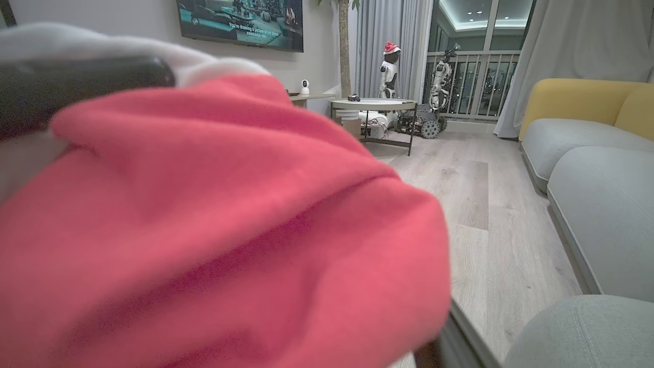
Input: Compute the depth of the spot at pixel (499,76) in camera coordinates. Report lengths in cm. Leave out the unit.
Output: 319.7
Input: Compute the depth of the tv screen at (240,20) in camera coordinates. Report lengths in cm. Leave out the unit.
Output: 185.5
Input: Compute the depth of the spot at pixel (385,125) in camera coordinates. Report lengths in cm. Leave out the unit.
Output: 320.9
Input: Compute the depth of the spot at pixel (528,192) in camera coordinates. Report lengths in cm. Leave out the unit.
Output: 155.8
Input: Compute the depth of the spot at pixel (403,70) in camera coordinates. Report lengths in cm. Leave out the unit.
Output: 347.9
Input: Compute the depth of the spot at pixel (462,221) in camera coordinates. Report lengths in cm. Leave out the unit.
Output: 125.1
